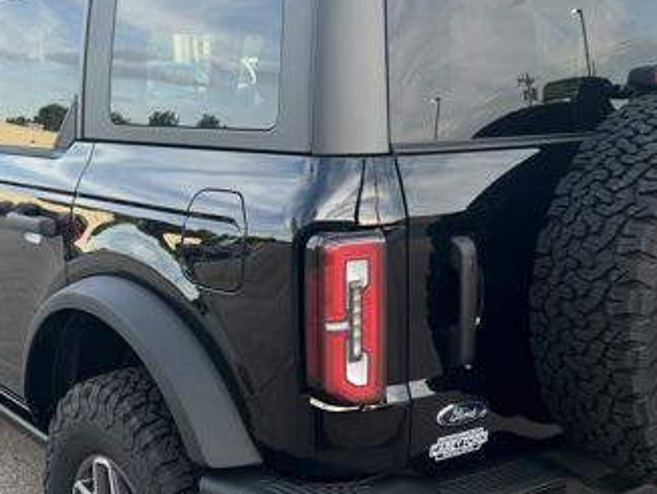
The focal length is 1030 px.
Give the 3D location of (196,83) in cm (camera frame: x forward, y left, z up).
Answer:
(256, 32, 40)

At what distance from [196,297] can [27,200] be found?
97 centimetres

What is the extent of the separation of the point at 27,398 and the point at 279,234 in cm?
139

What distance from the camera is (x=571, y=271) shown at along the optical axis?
218cm

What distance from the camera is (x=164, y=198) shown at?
2474 millimetres

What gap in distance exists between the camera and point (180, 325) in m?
2.37

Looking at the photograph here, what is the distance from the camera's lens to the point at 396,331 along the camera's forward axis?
216 centimetres

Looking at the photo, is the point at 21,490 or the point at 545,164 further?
the point at 21,490

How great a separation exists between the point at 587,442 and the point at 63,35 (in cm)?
193

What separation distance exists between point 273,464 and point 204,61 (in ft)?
3.24

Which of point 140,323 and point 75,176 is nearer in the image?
point 140,323

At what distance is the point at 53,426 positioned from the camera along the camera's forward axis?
277 centimetres

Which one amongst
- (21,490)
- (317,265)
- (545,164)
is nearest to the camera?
(317,265)

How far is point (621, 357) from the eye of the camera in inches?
82.7

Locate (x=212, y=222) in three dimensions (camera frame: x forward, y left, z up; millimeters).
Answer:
(2300, 257, 53)

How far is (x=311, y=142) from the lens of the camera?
7.15 feet

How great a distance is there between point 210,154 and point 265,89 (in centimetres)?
22

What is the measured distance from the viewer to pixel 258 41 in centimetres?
237

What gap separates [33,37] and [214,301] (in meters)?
1.46

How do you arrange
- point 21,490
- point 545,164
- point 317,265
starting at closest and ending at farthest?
point 317,265 → point 545,164 → point 21,490

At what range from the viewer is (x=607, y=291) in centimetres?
211

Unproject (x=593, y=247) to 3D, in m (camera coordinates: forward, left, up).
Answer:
(2.15, -0.56, 0.00)

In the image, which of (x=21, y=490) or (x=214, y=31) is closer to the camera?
(x=214, y=31)
